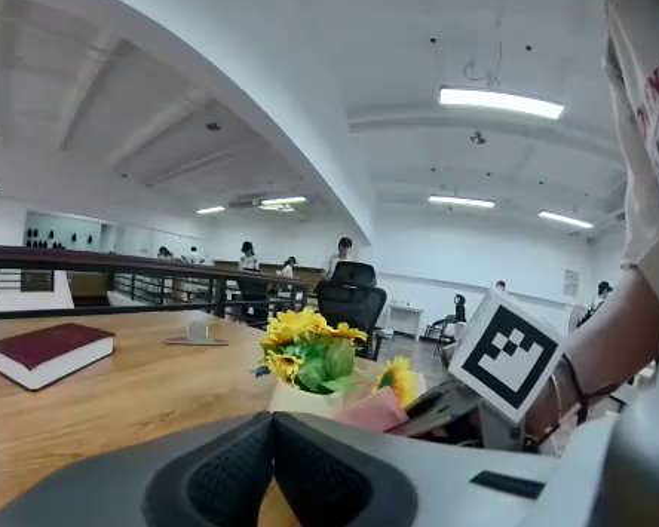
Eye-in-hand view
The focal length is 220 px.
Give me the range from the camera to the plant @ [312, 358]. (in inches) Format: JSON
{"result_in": 10.8}
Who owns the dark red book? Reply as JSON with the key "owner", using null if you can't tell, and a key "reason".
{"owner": null, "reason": "The photo doesn't show who owns the book."}
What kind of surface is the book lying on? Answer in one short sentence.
The book is lying on a wooden tabletop.
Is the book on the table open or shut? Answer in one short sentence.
The book is shut.
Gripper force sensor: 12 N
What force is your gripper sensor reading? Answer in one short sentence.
My gripper force sensor reads 12 N.
